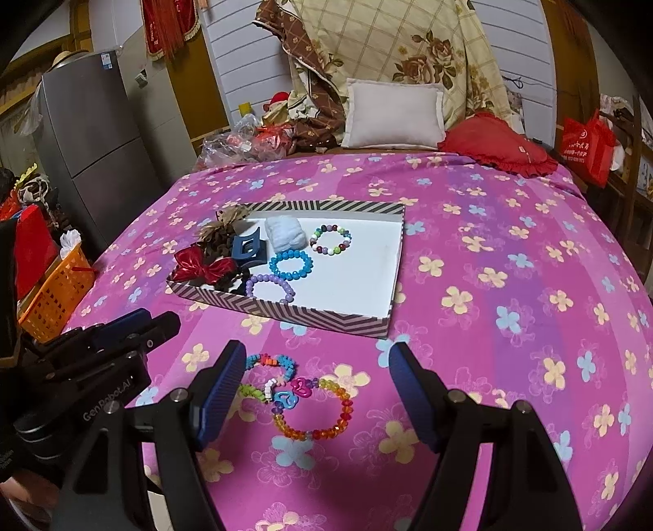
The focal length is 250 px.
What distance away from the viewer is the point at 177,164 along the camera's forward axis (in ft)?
4.894

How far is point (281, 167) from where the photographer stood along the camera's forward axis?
735mm

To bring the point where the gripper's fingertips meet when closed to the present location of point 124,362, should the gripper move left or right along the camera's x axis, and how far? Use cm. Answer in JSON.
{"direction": "left", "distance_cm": 9.3}

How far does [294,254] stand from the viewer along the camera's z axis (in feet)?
1.222

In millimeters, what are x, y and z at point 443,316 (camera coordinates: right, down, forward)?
(143, 41, 252)

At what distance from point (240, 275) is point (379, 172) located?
0.385 metres

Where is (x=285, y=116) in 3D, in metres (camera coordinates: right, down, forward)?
(-0.134, -0.744, 0.958)

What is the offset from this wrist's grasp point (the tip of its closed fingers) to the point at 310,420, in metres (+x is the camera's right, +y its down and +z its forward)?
(-0.005, 0.092, 0.072)

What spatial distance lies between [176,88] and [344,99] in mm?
1076

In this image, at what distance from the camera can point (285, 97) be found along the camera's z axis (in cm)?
96.0

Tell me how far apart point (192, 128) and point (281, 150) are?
2.930 ft

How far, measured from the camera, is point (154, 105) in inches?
45.65

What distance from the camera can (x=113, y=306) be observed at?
392 millimetres

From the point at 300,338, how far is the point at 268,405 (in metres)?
0.083

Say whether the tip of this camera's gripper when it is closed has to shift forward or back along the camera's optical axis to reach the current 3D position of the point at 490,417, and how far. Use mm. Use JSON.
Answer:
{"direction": "back", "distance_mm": 68}

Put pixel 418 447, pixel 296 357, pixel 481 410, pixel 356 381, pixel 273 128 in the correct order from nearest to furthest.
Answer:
pixel 481 410 → pixel 418 447 → pixel 356 381 → pixel 296 357 → pixel 273 128

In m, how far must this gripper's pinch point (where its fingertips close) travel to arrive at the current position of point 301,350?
0.138

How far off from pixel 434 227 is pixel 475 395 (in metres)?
0.273

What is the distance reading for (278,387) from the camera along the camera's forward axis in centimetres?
23.2

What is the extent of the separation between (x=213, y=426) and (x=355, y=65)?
1.220 metres

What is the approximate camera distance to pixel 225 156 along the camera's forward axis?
0.896 metres

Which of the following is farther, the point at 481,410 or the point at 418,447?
the point at 418,447

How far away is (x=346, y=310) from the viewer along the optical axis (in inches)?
11.26

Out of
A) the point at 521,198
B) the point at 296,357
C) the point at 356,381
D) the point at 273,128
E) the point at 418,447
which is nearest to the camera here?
the point at 418,447

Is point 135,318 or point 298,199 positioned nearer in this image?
point 135,318

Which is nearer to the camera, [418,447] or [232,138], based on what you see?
[418,447]

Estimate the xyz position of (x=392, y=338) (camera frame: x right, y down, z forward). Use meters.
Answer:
(0.081, 0.062, 0.248)
